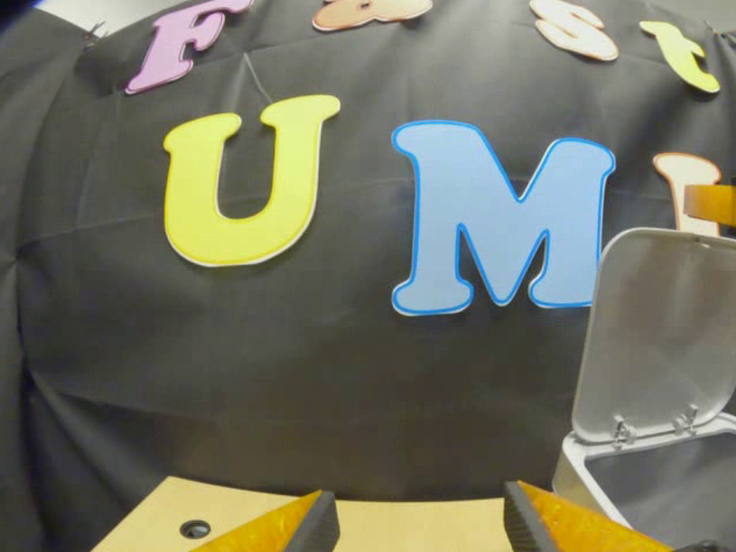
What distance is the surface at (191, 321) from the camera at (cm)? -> 58.0
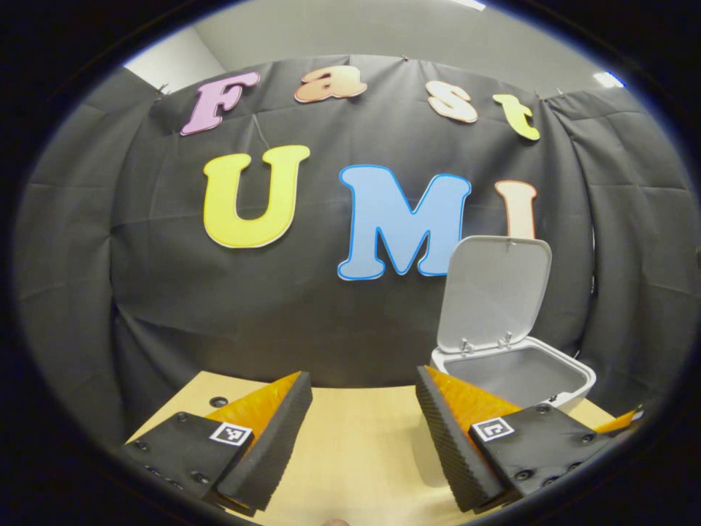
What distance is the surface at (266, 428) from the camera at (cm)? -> 7.0
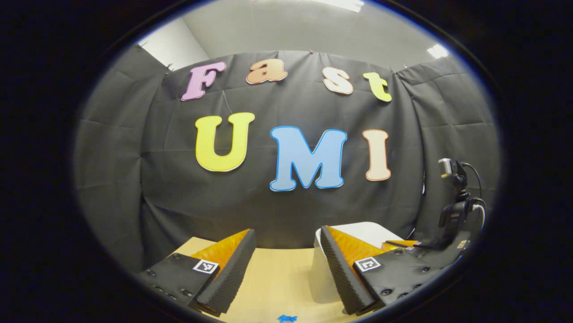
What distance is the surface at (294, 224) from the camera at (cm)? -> 55.6
